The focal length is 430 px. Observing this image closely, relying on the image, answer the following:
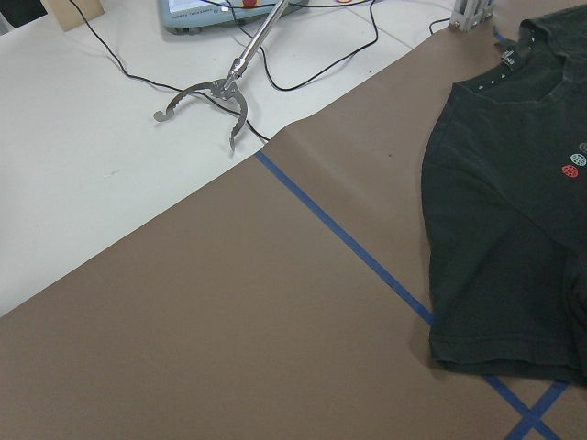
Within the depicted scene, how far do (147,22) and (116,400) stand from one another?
0.76 metres

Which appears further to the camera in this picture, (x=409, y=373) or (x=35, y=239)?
(x=35, y=239)

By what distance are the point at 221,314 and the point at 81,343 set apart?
14.2 centimetres

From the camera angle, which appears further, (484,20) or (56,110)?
(56,110)

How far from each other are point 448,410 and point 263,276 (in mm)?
215

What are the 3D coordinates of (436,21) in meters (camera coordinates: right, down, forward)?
(0.274, -0.388, 0.821)

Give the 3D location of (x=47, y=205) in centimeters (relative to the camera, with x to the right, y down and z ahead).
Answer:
(-37.3, -2.5, 64.4)

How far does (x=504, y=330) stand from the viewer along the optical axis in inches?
15.81

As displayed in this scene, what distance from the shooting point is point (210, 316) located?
43.3 cm

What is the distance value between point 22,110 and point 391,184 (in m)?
0.67

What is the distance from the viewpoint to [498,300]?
16.42 inches

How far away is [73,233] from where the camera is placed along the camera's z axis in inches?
24.24

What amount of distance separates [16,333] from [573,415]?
1.750 ft

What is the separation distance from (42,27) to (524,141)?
36.89 inches

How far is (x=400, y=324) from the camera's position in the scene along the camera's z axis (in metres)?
0.42

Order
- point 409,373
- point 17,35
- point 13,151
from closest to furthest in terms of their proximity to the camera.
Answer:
point 409,373
point 13,151
point 17,35

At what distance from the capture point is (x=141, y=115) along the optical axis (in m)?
0.73

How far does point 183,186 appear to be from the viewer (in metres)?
0.65

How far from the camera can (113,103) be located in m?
0.75

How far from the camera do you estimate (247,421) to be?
381 mm

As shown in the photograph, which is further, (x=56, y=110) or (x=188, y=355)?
(x=56, y=110)

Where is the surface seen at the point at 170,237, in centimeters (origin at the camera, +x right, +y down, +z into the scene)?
(-14.0, 1.7, 48.3)

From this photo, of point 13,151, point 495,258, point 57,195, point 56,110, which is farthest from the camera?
point 56,110
